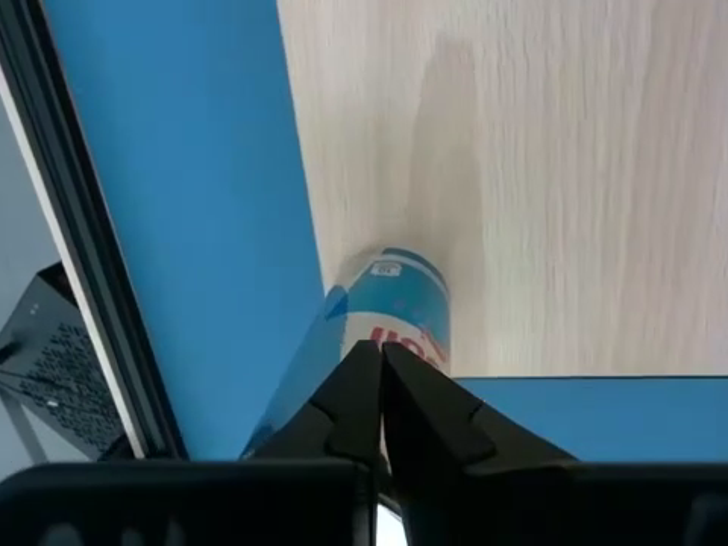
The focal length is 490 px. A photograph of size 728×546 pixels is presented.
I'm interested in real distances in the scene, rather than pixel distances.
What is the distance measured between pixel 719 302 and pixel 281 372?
0.717 feet

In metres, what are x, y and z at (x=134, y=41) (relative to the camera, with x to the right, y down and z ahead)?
(-0.117, -0.118, 0.242)

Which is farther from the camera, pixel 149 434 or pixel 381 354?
pixel 149 434

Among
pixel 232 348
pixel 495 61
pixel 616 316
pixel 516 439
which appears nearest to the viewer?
pixel 516 439

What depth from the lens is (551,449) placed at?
0.205 feet

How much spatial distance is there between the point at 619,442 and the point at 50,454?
6.389 feet

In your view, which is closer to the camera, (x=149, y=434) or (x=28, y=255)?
(x=149, y=434)

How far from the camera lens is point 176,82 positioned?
24.6 centimetres

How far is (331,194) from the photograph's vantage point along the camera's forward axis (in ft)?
0.68

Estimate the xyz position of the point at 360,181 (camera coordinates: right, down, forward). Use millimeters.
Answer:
(-2, -38, 203)

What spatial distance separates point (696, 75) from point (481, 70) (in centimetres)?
7.0

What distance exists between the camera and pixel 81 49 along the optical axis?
0.25 metres

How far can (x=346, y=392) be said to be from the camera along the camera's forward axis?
0.08 m

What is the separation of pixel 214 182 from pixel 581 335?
19.4 centimetres

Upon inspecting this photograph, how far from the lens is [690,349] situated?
0.20m

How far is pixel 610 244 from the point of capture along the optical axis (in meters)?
0.20

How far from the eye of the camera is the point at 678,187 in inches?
7.25

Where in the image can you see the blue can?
[411, 342]
